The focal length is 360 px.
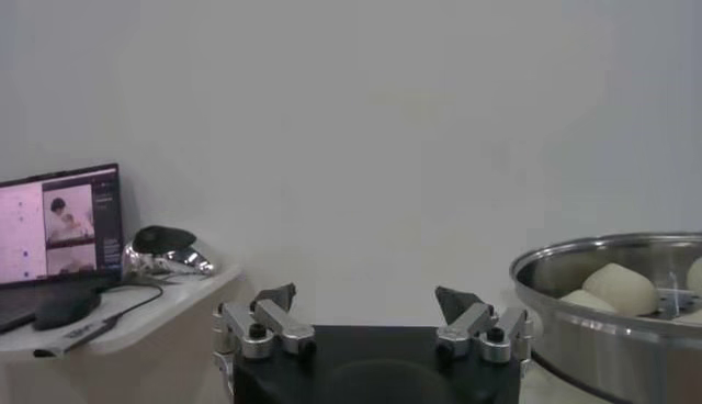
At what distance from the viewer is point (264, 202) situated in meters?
0.77

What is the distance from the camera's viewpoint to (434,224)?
2.357ft

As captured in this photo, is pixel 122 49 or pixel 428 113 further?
pixel 122 49

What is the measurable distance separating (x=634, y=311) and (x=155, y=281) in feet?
2.53

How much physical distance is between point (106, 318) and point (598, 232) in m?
0.82

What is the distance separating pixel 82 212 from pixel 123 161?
14.0 centimetres

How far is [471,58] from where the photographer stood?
69.4 cm

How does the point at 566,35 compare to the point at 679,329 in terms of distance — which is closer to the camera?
the point at 679,329

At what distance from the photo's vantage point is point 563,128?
67.2 centimetres

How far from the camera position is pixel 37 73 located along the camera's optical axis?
33.31 inches

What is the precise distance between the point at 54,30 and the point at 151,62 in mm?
264

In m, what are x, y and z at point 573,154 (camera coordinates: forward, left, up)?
(0.672, -0.415, 0.100)

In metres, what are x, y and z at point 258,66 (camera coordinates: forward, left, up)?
(0.761, 0.196, 0.298)

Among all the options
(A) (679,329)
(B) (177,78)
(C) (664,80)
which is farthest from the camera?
(B) (177,78)

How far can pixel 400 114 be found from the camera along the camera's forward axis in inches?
28.30

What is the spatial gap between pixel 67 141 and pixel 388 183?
0.76 metres

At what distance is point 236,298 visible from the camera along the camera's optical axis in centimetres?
79.6

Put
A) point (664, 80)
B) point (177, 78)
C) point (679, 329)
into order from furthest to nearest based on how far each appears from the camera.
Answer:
point (177, 78) → point (664, 80) → point (679, 329)

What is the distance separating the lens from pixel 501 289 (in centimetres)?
70.8

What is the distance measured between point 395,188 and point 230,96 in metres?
0.40

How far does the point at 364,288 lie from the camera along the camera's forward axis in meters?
0.75

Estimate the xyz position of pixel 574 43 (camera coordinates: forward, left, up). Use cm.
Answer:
(66.3, -41.3, 30.4)
